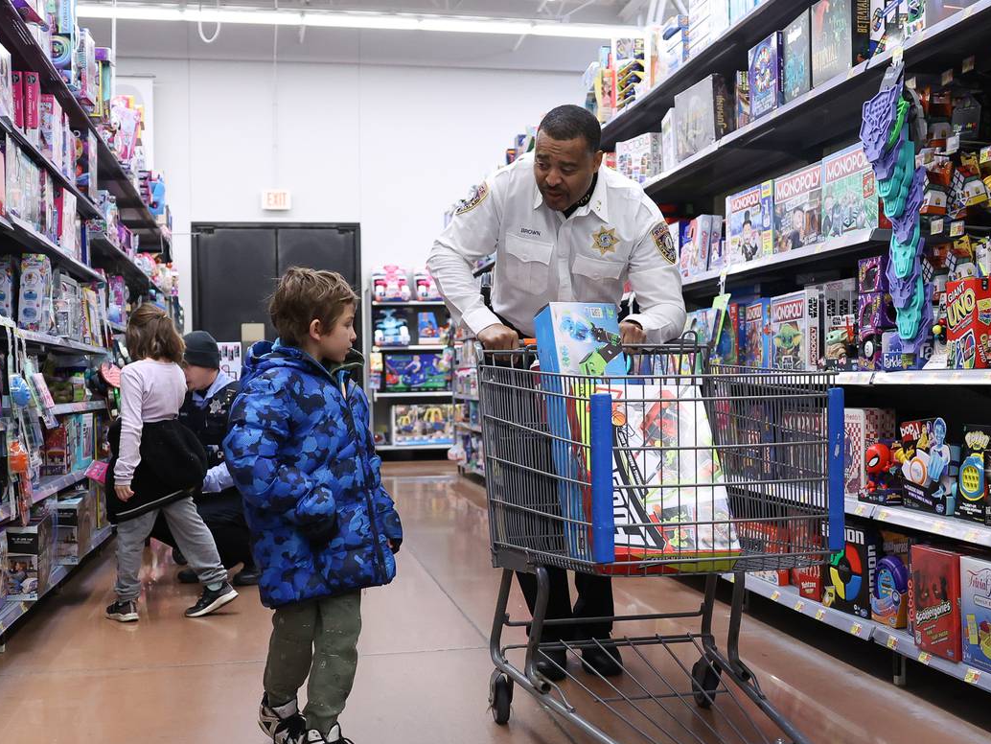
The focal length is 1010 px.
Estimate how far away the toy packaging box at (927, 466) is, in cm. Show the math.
Edges: (927, 418), (927, 511)
Actual size ≈ 26.8 cm
Size in the image = 511 - 418 = 93 px
Depth = focal length × actual size / size in the image = 1010 × 26.8 / 93 = 291.1 cm
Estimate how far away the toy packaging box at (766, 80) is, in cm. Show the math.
Edges: (764, 38), (765, 114)
Actual size ≈ 28.3 cm
Size in the image = √((765 - 764)² + (114 - 38)²) = 76 px
Depth = focal length × actual size / size in the image = 1010 × 28.3 / 76 = 376.1 cm
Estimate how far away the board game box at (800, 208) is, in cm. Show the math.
Edges: (797, 170), (797, 248)
Actual size ≈ 28.3 cm
Size in the image = 248 - 170 = 78 px
Depth = focal length × actual size / size in the image = 1010 × 28.3 / 78 = 366.4 cm
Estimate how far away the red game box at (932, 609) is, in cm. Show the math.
Edges: (934, 547), (937, 657)
Actual size ≈ 30.7 cm
Size in the image = √((937 - 934)² + (657 - 547)²) = 110 px
Depth = focal length × actual size / size in the image = 1010 × 30.7 / 110 = 281.9 cm
